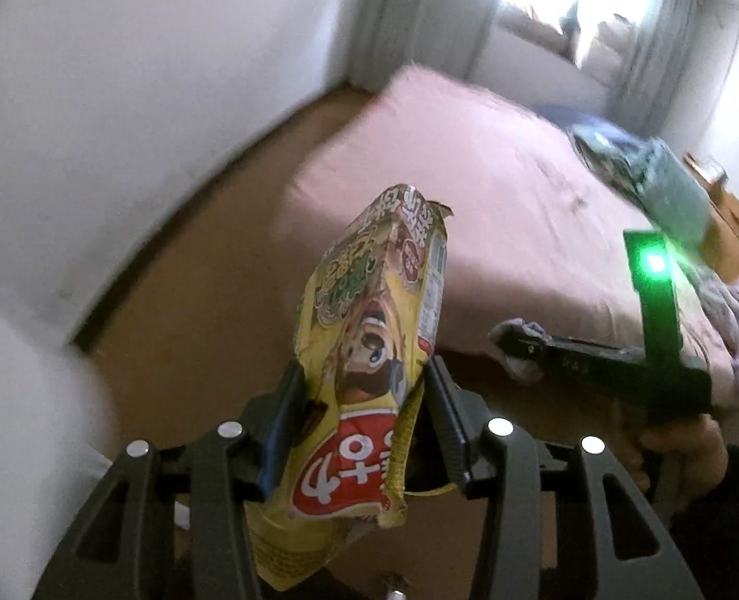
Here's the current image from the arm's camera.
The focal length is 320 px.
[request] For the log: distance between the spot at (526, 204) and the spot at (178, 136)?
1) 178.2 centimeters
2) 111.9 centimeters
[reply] 2
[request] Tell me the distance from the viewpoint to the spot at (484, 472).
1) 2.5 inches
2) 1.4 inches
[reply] 1
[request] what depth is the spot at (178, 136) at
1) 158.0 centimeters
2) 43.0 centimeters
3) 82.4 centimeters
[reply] 3
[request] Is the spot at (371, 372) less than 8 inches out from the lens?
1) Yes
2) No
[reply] 1
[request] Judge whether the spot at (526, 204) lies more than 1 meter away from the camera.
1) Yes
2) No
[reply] 2
